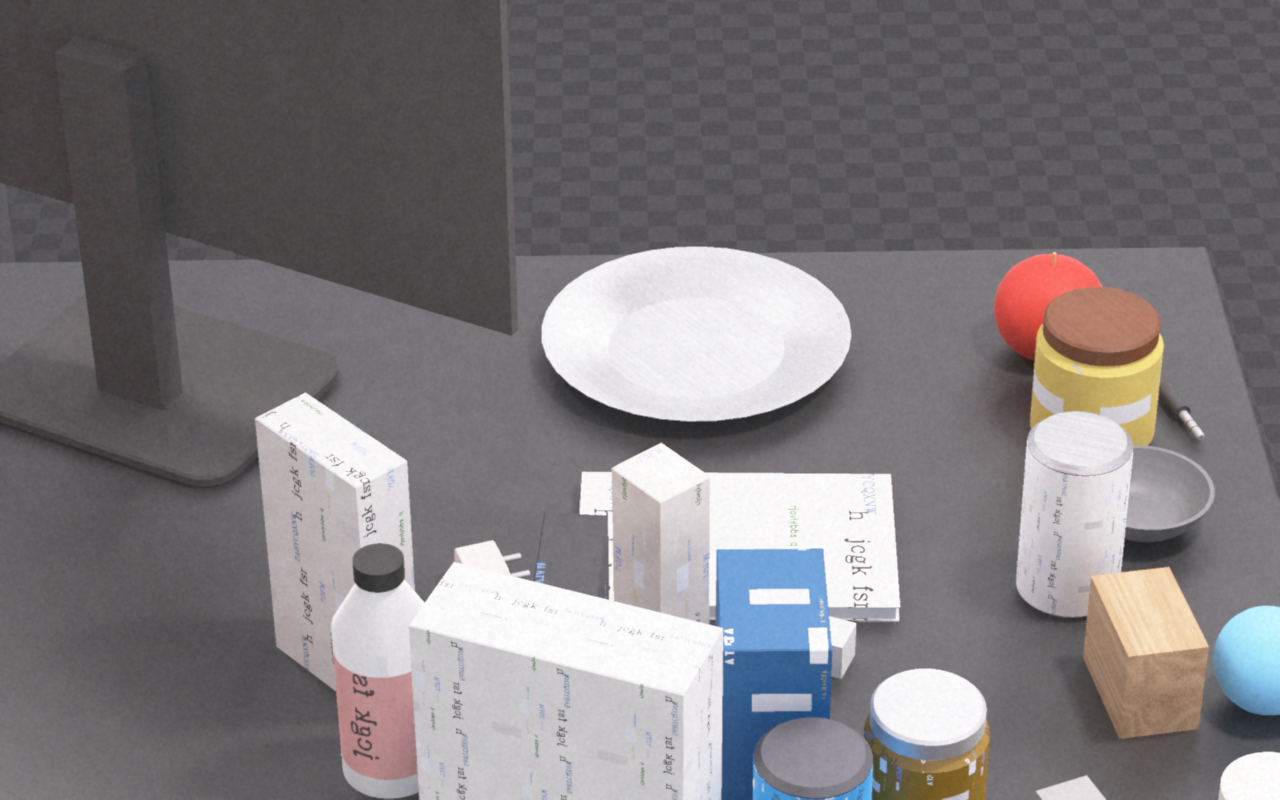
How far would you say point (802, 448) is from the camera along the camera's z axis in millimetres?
2203

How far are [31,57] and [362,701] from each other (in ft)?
1.788

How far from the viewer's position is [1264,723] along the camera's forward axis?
196.7 centimetres

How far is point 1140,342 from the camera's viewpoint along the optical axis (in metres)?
2.136

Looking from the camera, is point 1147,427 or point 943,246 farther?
point 943,246

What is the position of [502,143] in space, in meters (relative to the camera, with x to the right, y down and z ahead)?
(-0.085, -0.159, 1.983)

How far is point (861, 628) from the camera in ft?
6.707

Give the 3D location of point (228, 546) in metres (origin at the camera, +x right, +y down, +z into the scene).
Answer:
(-0.273, 0.097, 2.118)

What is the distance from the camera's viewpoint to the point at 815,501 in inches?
84.02

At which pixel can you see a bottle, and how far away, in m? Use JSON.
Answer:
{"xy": [377, 675], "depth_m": 1.861}

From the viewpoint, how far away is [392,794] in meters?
1.915

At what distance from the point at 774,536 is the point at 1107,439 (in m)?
0.237

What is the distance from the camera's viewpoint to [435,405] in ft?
7.374

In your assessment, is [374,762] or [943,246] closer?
[374,762]

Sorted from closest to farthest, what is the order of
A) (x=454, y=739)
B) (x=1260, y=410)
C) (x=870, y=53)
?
(x=454, y=739), (x=1260, y=410), (x=870, y=53)

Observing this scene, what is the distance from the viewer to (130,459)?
2.185m

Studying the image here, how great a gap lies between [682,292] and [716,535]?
300mm

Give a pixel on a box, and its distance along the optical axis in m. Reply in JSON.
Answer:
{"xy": [324, 519], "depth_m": 1.916}

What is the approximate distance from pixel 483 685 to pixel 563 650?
2.10 inches
